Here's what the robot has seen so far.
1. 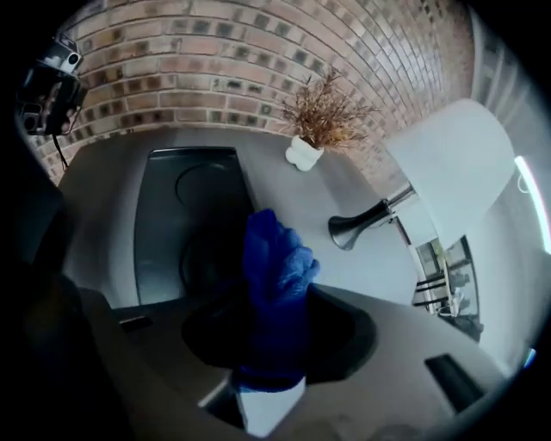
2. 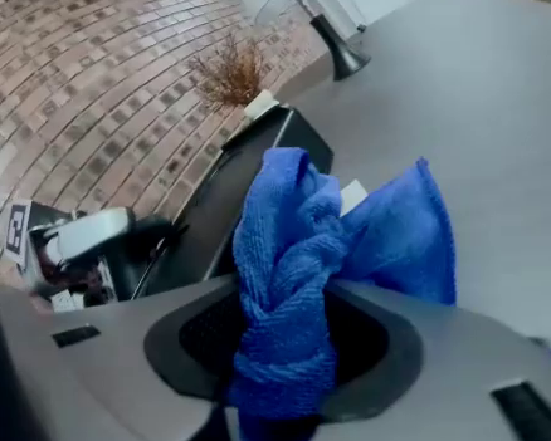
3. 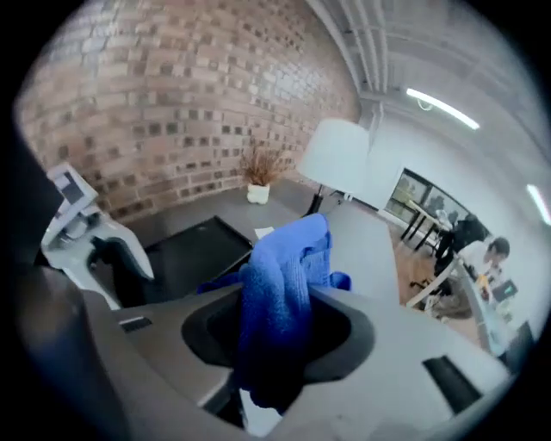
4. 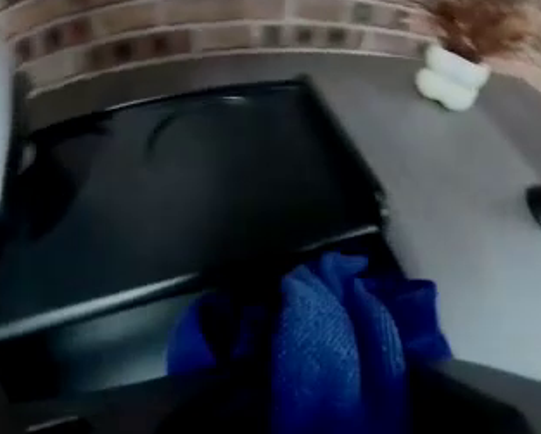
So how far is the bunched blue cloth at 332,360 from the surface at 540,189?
around 34 cm
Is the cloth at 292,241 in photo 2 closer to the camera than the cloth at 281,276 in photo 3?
no
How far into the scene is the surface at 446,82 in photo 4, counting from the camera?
around 29 cm
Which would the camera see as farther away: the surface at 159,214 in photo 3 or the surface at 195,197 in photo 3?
the surface at 195,197 in photo 3
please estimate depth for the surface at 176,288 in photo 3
around 16 cm
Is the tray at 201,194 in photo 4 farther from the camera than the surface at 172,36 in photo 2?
no
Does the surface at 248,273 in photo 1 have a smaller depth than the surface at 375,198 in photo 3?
yes
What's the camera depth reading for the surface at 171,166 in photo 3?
around 45 cm
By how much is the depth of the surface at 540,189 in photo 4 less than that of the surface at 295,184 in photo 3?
73 cm
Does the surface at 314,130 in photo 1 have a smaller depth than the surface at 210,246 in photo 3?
no
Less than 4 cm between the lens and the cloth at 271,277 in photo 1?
no
